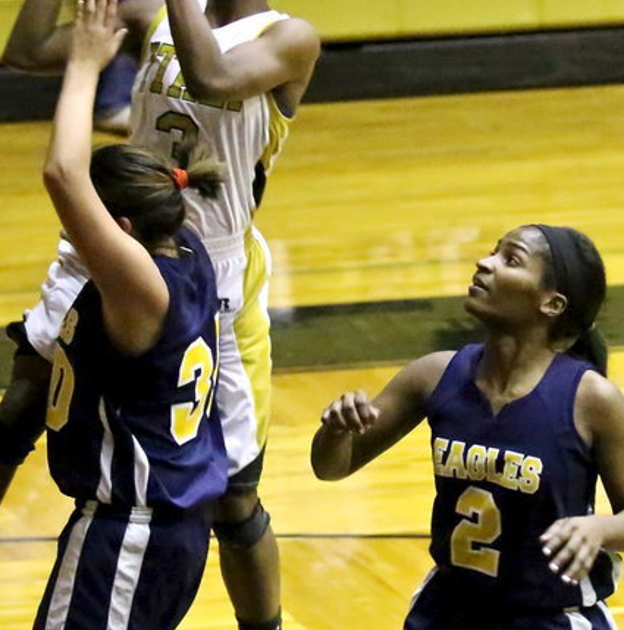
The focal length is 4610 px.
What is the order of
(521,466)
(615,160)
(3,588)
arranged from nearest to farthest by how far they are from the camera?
1. (521,466)
2. (3,588)
3. (615,160)

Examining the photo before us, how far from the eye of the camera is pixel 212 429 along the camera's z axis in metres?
7.53

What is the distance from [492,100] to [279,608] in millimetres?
12064

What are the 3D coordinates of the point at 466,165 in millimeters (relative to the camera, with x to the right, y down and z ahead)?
(620, -602, 18549)

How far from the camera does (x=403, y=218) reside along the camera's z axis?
17.1 meters

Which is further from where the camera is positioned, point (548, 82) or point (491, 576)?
point (548, 82)

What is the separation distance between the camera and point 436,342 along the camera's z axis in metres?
14.1

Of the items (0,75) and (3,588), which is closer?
(3,588)

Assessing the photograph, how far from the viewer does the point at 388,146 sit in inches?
761

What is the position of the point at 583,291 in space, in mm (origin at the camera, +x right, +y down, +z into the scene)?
(410, -35, 6967)

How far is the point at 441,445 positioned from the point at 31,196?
11.0 metres

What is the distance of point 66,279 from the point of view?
326 inches

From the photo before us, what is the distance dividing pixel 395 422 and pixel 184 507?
1.20 feet

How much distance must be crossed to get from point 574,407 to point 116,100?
12.3 meters

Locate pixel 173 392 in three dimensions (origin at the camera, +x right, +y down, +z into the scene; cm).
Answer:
(-22, 12, 720)

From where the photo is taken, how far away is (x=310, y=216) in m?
17.3

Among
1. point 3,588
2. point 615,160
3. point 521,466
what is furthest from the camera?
point 615,160

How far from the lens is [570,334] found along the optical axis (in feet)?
23.1

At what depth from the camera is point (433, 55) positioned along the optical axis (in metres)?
21.2

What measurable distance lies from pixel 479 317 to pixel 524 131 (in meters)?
12.7

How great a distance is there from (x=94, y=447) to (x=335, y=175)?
1128cm

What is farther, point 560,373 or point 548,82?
point 548,82

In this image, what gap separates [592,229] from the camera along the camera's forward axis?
16.6m
